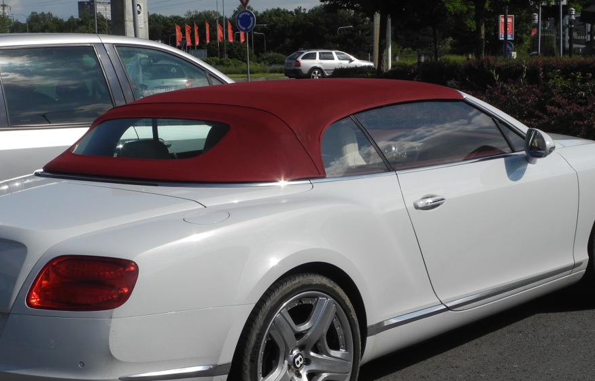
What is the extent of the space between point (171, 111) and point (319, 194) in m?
0.91

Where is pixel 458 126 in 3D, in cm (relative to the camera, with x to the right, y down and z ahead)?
(82, -32, 469)

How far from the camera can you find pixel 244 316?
333 centimetres

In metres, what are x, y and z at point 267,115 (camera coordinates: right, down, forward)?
(-0.13, -0.33, 4.00)

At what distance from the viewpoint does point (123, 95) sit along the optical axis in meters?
6.62

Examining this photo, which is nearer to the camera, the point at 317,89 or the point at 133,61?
the point at 317,89

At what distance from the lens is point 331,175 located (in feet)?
13.1

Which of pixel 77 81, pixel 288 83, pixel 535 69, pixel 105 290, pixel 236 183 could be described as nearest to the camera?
pixel 105 290

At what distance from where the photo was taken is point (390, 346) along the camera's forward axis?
13.3 feet

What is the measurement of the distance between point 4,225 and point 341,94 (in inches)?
67.4

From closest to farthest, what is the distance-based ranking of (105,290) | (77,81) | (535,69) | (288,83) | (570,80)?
(105,290) → (288,83) → (77,81) → (570,80) → (535,69)

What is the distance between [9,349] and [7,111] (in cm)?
317

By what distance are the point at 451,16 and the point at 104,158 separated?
91.0ft

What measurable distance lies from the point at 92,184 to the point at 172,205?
588 millimetres

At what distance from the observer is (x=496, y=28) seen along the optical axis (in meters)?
42.3

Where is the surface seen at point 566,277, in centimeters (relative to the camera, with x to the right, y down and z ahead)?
(148, 48, 508)

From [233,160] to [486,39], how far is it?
138 feet

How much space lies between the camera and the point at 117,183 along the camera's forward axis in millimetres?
3958

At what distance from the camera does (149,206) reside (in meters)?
3.52

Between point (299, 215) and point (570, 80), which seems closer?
point (299, 215)

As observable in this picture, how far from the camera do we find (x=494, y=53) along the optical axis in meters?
45.3

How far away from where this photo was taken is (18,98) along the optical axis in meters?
6.11

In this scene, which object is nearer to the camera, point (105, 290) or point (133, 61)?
point (105, 290)
